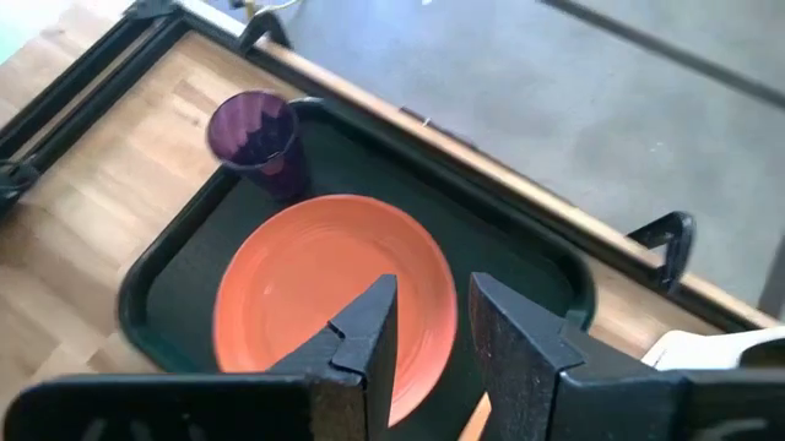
(1) As pictured, are the gripper fingers to the right or the left of the orange-red plate at (341,239)?
a. left b. right
Solution: b
(2) On the screen, to get to the cup, which vertical direction does the orange-red plate at (341,239) need to take?
a. up b. down
Solution: a
(3) gripper needs to avoid the cup — move left or right?
a. right b. left
Solution: a
